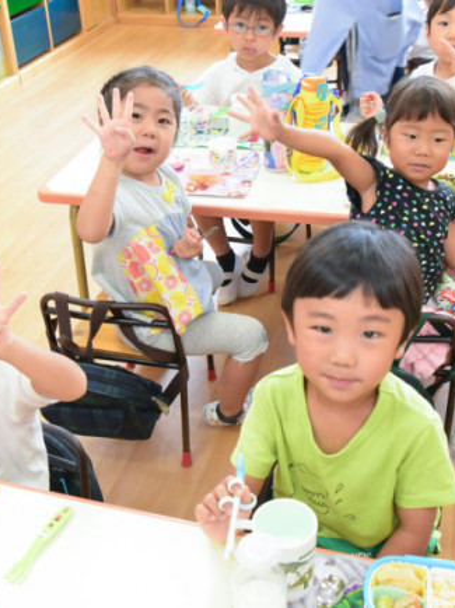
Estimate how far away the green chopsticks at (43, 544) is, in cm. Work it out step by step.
Opposite edges: (70, 506), (9, 583)
True span ~ 15.5 cm
Span in pixels = sqrt((70 - 9)**2 + (583 - 506)**2) = 98 px
Focal length ~ 740 px
Depth = focal length * true span / span in pixels = 740 * 15.5 / 98 = 117.0 cm
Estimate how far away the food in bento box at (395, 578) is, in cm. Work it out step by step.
Opposite edges: (371, 575), (427, 583)
True span ~ 7.8 cm
Span in pixels = sqrt((427 - 371)**2 + (583 - 575)**2) = 57 px
Depth = focal length * true span / span in pixels = 740 * 7.8 / 57 = 101.3 cm
